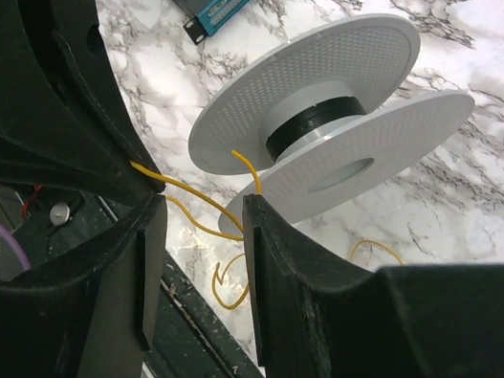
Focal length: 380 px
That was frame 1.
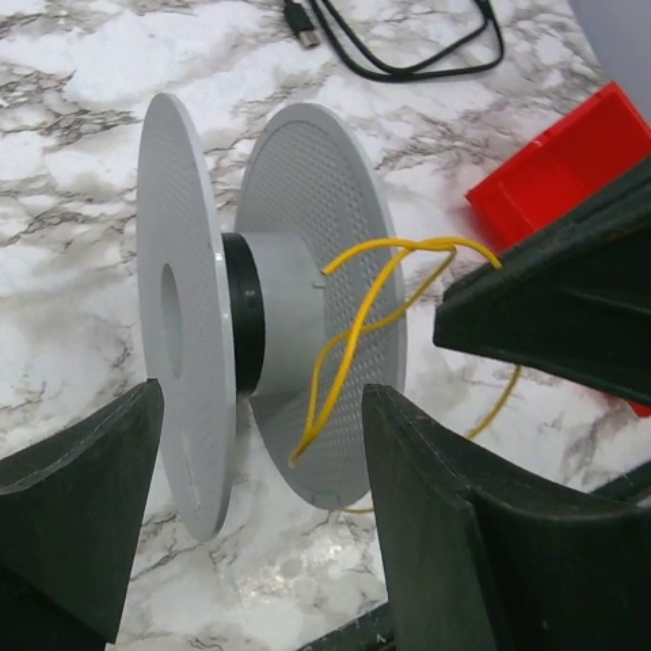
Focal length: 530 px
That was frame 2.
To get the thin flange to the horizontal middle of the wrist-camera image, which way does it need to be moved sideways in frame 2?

Right.

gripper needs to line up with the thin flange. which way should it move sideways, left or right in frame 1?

Right.

